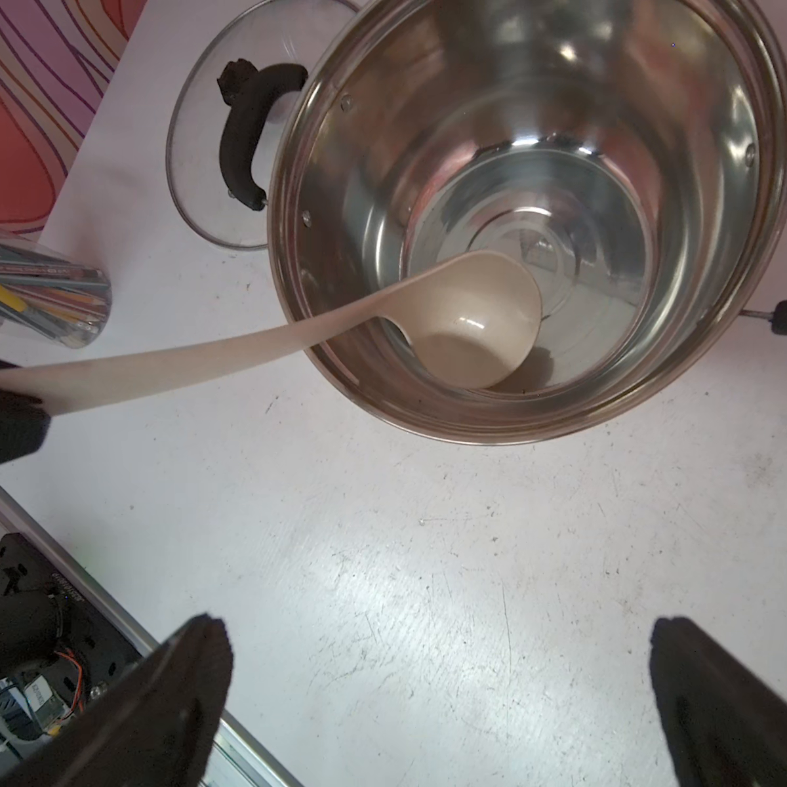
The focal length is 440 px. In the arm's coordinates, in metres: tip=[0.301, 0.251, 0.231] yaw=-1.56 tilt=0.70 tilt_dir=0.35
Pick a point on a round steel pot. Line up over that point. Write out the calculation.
Round steel pot: pixel (580, 138)
Where the gripper would land: (535, 534)
Offset right in the picture ≈ 0.042 m
Offset up in the picture ≈ 0.258 m
Picture right, in the arm's axes = (cos(yaw), sin(yaw)) = (cos(-1.56), sin(-1.56)) = (0.011, -1.000)
Picture up, in the arm's axes = (-sin(yaw), cos(yaw)) = (1.000, 0.011)
Move = offset right * picture right + offset up * picture up = 0.042 * (0.011, -1.000) + 0.258 * (1.000, 0.011) = (0.258, -0.039) m
Target = tip + move = (0.301, 0.251) + (0.258, -0.039) = (0.559, 0.212) m
Length of the move = sqrt(0.258^2 + (-0.039)^2) = 0.261 m
Lined up already (within 0.02 m)? 0.261 >= 0.02, so no
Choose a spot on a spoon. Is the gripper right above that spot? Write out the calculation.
Spoon: pixel (466, 313)
Where the gripper would land: (535, 534)
Offset right in the picture ≈ -0.033 m
Offset up in the picture ≈ 0.128 m
Picture right, in the arm's axes = (cos(yaw), sin(yaw)) = (cos(-1.56), sin(-1.56)) = (0.011, -1.000)
Picture up, in the arm's axes = (-sin(yaw), cos(yaw)) = (1.000, 0.011)
Move = offset right * picture right + offset up * picture up = -0.033 * (0.011, -1.000) + 0.128 * (1.000, 0.011) = (0.128, 0.034) m
Target = tip + move = (0.301, 0.251) + (0.128, 0.034) = (0.429, 0.285) m
Length of the move = sqrt(0.128^2 + 0.034^2) = 0.132 m
Lined up (within 0.02 m)? 0.132 >= 0.02, so no
